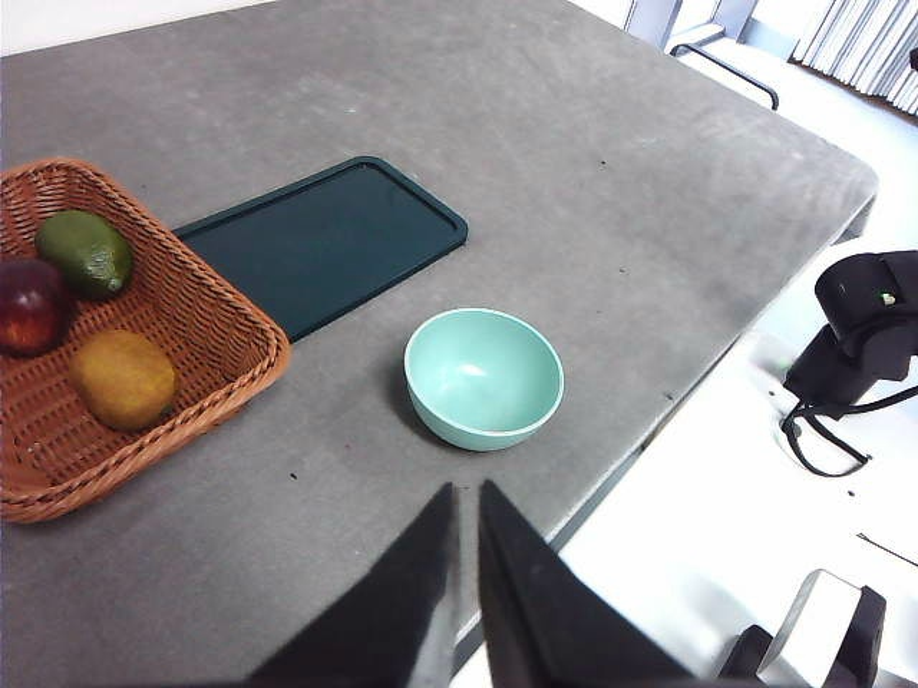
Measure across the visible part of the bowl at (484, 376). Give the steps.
Actual size ≈ 11.7 cm
Edge pixels: (484, 308), (484, 452)
Apparent size = 452 - 308 = 144 px
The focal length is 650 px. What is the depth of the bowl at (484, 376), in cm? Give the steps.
Depth = focal length * actual size / apparent size = 650 * 11.7 / 144 = 52.8 cm
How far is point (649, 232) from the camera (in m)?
0.73
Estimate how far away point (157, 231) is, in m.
0.50
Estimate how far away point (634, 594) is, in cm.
44.2
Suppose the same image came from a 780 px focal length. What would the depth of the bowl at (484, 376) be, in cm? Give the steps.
Depth = focal length * actual size / apparent size = 780 * 11.7 / 144 = 63.4 cm
